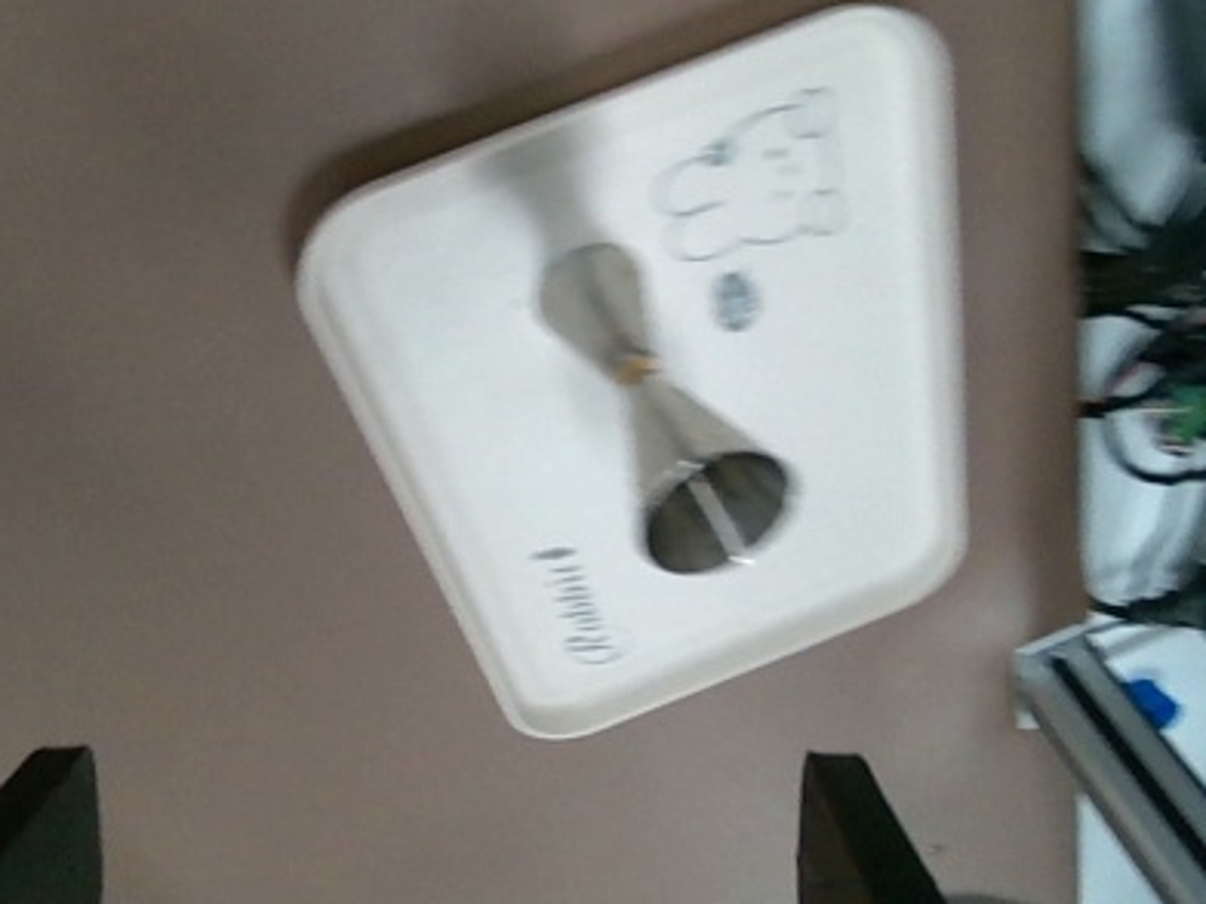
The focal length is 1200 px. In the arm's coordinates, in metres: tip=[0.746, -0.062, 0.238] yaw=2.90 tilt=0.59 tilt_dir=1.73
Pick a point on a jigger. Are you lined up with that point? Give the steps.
Jigger: pixel (715, 490)
Going straight down, the gripper lands at: (271, 122)
Error right in the picture: about 0.100 m
Error up in the picture: about -0.074 m
Picture right, in the arm's axes = (cos(yaw), sin(yaw)) = (cos(2.90), sin(2.90)) = (-0.971, 0.239)
Picture up, in the arm's axes = (-sin(yaw), cos(yaw)) = (-0.239, -0.971)
Move = error right * picture right + error up * picture up = 0.100 * (-0.971, 0.239) + (-0.074) * (-0.239, -0.971) = (-0.079, 0.096) m
Target = tip + move = (0.746, -0.062) + (-0.079, 0.096) = (0.667, 0.034) m
Length of the move = sqrt((-0.079)^2 + 0.096^2) = 0.124 m
Lined up (within 0.02 m)? 0.124 >= 0.02, so no
